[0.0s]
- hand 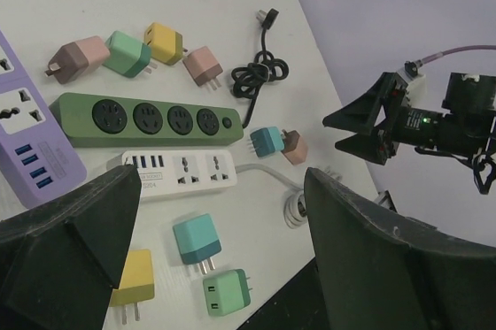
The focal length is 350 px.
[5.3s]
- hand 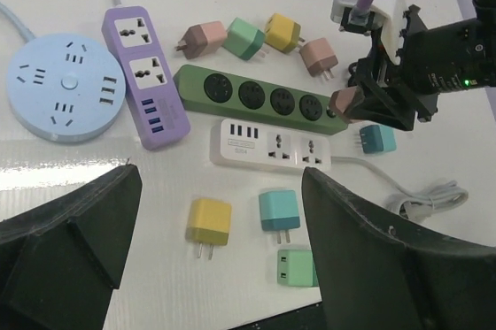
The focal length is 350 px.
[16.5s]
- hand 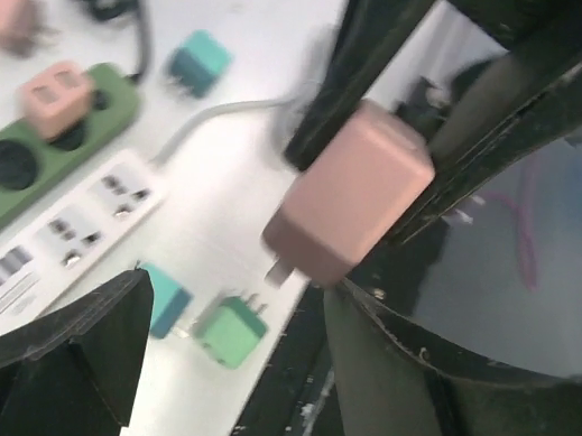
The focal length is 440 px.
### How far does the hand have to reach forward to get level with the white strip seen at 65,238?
4 inches.

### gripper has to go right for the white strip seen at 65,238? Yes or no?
No.

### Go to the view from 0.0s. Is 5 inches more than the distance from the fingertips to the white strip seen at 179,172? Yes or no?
No.

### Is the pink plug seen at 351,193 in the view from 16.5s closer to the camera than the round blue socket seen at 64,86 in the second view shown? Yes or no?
Yes.

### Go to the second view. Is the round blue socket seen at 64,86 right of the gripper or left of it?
Left.

